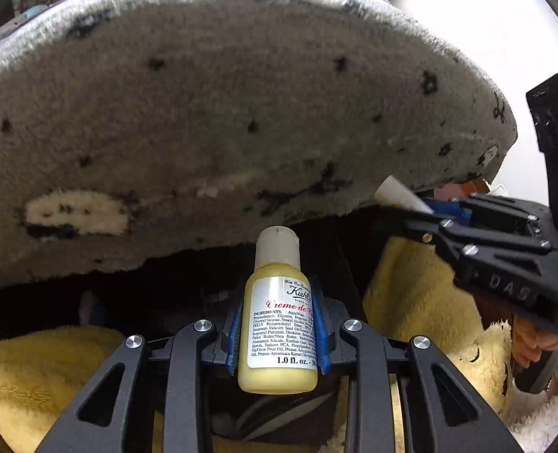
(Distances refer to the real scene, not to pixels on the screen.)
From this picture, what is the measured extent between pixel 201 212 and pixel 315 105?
0.369 ft

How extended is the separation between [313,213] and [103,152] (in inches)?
8.52

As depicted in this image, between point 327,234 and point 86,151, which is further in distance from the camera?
point 327,234

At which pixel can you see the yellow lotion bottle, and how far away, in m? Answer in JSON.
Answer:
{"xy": [278, 313], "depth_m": 0.083}

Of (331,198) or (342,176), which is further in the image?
(331,198)

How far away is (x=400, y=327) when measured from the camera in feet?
0.89

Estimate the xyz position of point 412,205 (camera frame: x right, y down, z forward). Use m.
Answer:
(0.085, -0.013, 0.130)

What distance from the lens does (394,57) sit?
11.7cm

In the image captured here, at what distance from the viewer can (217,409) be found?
337 mm

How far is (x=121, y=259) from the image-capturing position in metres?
0.17

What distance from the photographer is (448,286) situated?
27.6cm

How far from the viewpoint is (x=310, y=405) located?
0.25 metres

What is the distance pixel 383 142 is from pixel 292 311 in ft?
0.54

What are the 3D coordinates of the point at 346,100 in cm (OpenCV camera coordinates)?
(4.4, -8.2, 13.1)

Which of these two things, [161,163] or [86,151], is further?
[161,163]

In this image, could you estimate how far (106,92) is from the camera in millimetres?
74

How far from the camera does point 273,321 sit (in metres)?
0.08

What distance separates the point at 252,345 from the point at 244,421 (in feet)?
1.26
